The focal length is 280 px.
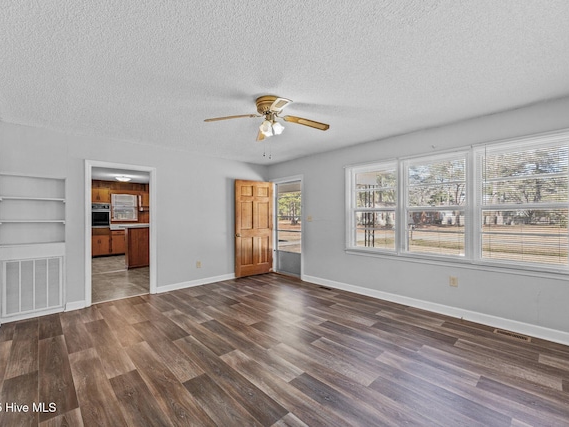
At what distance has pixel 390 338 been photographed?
2871 mm

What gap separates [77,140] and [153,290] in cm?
247

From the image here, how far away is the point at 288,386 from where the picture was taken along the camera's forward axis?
208 cm

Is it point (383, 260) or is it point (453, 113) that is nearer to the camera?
point (453, 113)

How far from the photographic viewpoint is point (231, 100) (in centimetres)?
277

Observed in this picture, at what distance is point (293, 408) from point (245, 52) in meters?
2.45

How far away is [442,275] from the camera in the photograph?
11.7ft

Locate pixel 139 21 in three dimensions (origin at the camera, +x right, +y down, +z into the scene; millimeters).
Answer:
(-860, -1140, 1656)

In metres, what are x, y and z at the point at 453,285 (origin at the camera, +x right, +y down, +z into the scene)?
(2.11, 0.90, 3.47)

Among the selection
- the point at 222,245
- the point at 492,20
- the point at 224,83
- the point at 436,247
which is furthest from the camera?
the point at 222,245

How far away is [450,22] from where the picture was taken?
1674 mm

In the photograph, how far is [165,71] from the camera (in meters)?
2.22

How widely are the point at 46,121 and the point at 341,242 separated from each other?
4.40 meters

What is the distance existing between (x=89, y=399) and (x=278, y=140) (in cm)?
355

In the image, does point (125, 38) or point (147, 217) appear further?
point (147, 217)

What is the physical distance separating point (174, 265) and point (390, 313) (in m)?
3.46

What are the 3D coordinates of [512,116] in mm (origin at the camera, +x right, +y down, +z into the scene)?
(2493, -1061, 3039)

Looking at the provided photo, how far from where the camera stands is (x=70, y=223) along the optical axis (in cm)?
380

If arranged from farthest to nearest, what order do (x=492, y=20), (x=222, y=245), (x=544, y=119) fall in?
(x=222, y=245) > (x=544, y=119) > (x=492, y=20)

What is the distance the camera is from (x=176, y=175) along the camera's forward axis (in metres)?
4.81

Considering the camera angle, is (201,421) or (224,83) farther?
(224,83)

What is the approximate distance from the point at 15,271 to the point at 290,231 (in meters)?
4.49

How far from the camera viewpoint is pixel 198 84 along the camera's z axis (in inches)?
96.0
